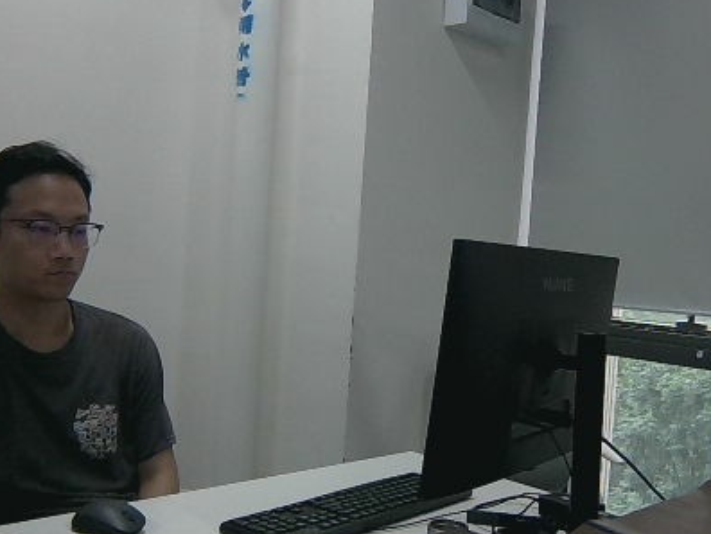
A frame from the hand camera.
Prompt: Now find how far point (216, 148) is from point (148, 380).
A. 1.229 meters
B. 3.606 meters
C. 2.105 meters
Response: A.

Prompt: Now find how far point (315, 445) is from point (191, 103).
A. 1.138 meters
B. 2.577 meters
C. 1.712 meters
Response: A.

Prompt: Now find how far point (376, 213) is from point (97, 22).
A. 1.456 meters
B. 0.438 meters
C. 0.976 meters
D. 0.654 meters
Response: C.

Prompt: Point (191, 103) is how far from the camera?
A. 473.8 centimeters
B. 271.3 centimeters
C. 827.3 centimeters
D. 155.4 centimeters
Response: B.

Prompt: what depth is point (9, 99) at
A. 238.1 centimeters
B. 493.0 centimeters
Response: A.

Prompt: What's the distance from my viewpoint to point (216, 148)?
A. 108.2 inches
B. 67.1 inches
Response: A.

